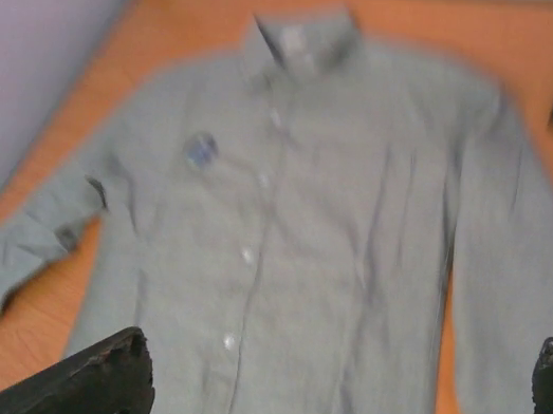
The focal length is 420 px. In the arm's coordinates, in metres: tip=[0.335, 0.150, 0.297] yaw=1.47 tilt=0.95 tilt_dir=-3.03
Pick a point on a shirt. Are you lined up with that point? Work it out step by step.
Shirt: at (290, 188)
Where the gripper would land if lowered vertically: (446, 383)
Gap right in the image ≈ -0.150 m
Gap up in the image ≈ 0.206 m
Image right, in the arm's axes = (cos(yaw), sin(yaw)) = (cos(1.47), sin(1.47)) = (0.101, 0.995)
Image up, in the arm's axes = (-sin(yaw), cos(yaw)) = (-0.995, 0.101)
Move = gap right * image right + gap up * image up = -0.150 * (0.101, 0.995) + 0.206 * (-0.995, 0.101) = (-0.220, -0.128) m
Target = tip + move = (0.335, 0.150) + (-0.220, -0.128) = (0.115, 0.022) m
Distance to move = sqrt((-0.220)^2 + (-0.128)^2) = 0.255 m
Lined up (within 0.02 m)? 0.255 >= 0.02, so no
